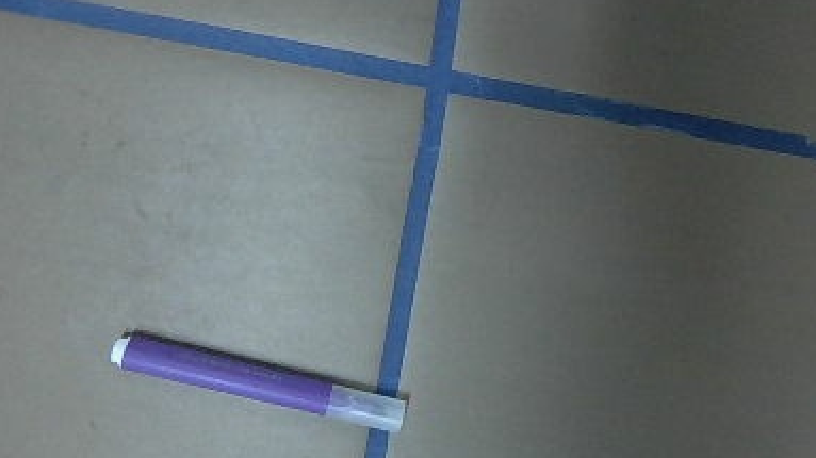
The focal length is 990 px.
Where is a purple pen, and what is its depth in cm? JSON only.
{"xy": [180, 363], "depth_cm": 45.1}
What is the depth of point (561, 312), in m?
0.47
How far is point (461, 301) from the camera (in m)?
0.47
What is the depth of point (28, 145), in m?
0.43
